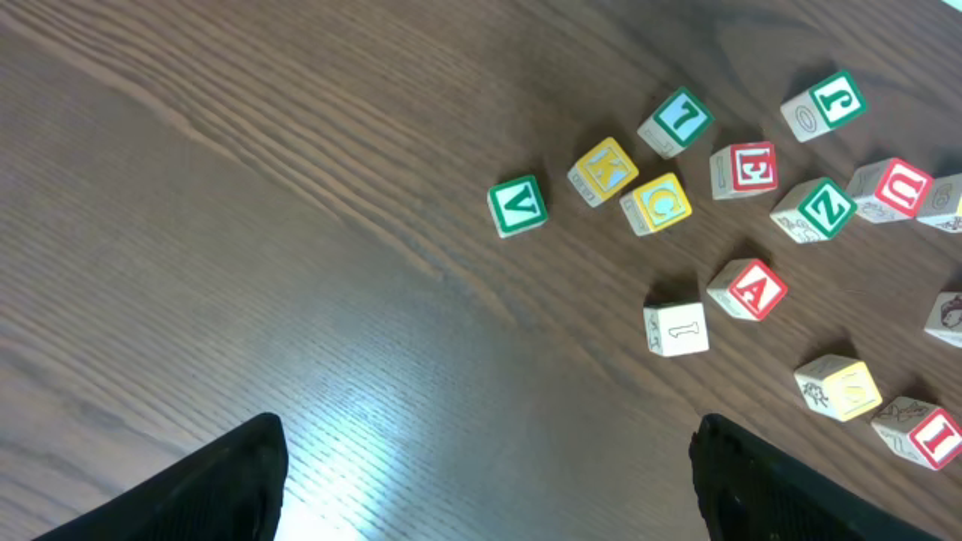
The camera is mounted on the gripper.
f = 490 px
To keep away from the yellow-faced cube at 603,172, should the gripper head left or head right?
left
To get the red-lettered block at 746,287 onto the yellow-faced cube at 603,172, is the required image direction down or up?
up
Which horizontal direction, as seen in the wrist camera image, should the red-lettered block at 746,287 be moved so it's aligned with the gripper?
left
